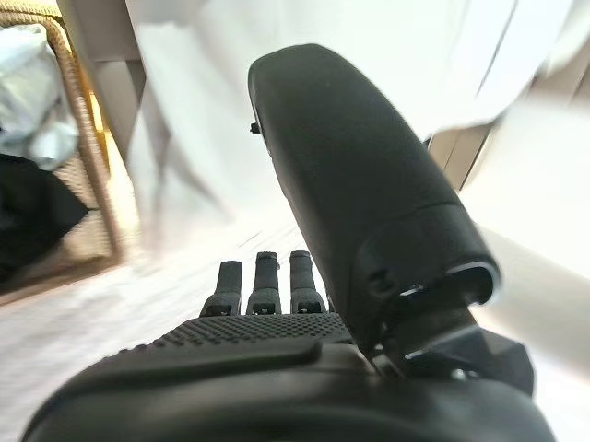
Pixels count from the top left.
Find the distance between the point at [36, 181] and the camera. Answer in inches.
About 19.1 in
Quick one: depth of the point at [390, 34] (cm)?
About 46.7 cm
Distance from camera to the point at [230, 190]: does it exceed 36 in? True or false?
False
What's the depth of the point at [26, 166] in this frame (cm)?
About 46.9 cm
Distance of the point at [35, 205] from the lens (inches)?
About 19.4 in
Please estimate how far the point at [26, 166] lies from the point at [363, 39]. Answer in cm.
About 59.3 cm
